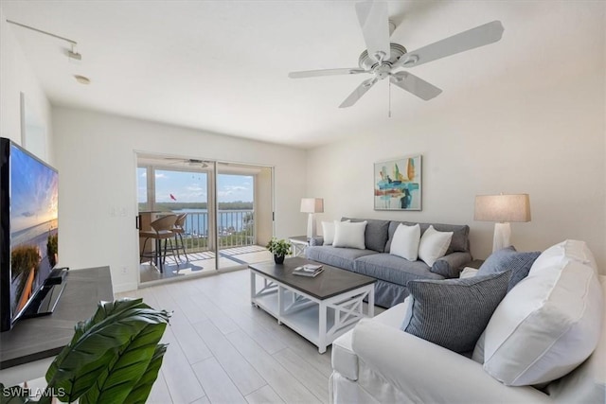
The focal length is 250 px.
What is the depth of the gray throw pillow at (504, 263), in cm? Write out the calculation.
Edge pixels: (532, 251), (507, 291)
Physical size ≈ 28.3 cm
Size in the image = √((532 - 507)² + (291 - 251)²) = 47 px
Distance = focal length · physical size / size in the image = 250 · 28.3 / 47 = 150.5 cm
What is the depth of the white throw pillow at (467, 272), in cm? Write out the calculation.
Edge pixels: (459, 273), (478, 270)
Physical size ≈ 16.7 cm
Size in the image = √((478 - 459)² + (273 - 270)²) = 19 px
Distance = focal length · physical size / size in the image = 250 · 16.7 / 19 = 219.7 cm
